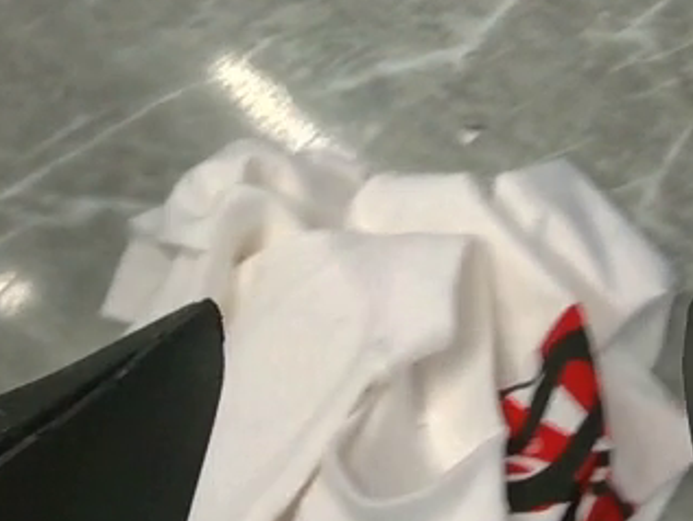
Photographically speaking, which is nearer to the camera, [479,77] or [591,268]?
[591,268]

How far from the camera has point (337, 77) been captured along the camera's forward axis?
420 mm

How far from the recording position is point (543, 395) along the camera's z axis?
11.42 inches

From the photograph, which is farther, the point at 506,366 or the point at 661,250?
the point at 661,250

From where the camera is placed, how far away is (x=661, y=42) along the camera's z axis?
1.300 ft

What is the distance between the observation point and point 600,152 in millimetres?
393

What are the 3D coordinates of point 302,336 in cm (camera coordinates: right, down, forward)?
(-1.5, 2.7, 31.7)

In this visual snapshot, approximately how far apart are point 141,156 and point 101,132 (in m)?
0.024

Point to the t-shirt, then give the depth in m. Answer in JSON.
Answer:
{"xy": [418, 423], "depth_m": 0.297}

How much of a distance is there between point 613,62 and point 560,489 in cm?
21.8

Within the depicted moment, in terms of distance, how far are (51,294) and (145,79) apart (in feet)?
0.365

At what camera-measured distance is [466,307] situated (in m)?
0.312

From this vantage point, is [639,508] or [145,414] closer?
[145,414]

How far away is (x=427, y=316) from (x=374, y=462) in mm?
53

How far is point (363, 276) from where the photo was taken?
323mm

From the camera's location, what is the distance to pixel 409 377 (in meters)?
0.297

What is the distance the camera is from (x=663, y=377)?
1.223 feet

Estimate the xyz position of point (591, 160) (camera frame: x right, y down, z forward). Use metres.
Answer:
(0.115, -0.047, 0.393)
